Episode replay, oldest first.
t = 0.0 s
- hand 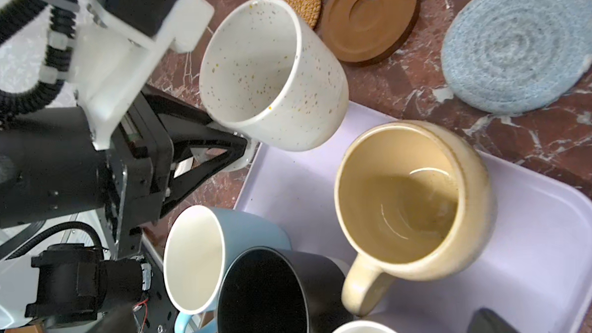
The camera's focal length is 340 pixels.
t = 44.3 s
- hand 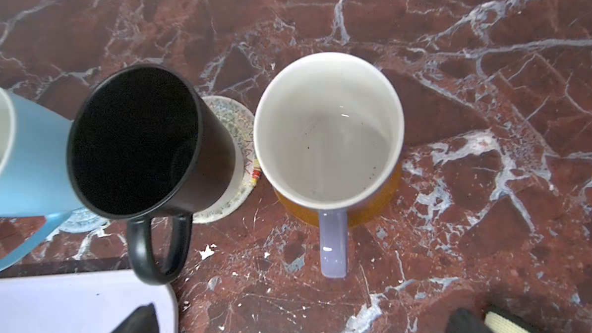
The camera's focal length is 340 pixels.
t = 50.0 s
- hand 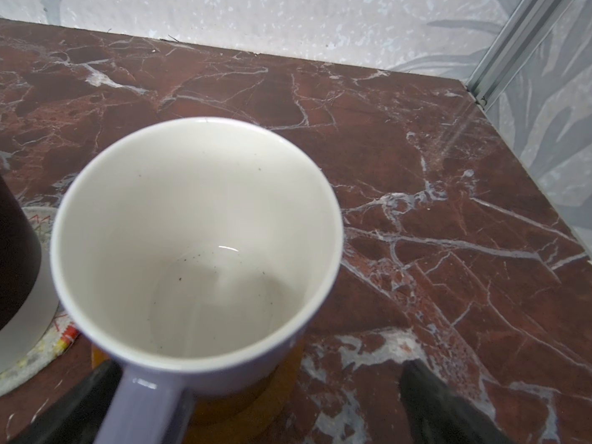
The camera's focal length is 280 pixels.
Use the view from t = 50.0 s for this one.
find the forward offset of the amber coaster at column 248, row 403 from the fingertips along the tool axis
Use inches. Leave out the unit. 0.7
